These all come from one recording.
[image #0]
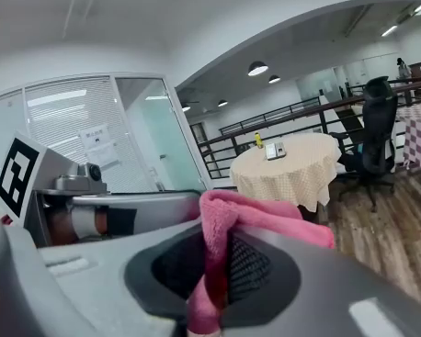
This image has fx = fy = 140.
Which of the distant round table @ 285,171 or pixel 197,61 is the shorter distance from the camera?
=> The distant round table @ 285,171.
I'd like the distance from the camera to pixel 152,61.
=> About 2.13 metres.
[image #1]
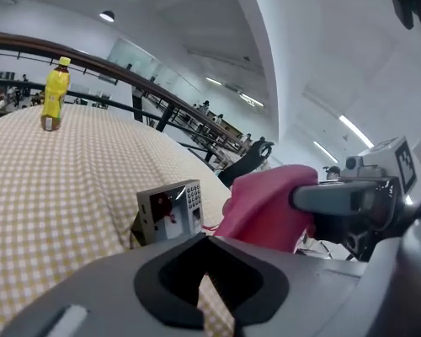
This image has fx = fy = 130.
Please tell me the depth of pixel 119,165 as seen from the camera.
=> About 0.35 metres.
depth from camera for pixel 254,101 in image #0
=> About 7.48 metres.
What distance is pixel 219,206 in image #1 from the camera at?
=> About 0.53 metres.
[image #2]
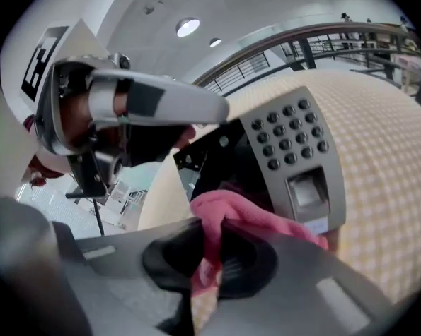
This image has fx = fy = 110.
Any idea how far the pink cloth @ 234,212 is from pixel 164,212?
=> About 0.29 metres.
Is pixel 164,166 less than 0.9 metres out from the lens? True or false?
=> True.
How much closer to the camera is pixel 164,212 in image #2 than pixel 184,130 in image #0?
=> 2.33 metres.
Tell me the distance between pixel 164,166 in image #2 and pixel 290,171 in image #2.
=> About 0.60 metres.
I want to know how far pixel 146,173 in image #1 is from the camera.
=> About 0.40 metres.
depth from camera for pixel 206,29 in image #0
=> About 1.74 metres.
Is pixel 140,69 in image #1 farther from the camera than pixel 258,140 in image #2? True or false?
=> True.
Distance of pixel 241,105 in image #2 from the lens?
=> About 0.44 metres.
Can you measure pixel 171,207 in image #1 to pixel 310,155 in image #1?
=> About 7.78 metres.
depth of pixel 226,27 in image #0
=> About 1.56 metres.
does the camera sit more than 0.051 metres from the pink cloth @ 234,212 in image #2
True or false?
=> True.
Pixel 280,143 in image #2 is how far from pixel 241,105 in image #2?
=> About 0.45 metres.
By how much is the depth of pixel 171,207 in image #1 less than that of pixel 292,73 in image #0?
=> 5.29 metres.
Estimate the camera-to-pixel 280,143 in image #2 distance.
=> About 0.08 metres.
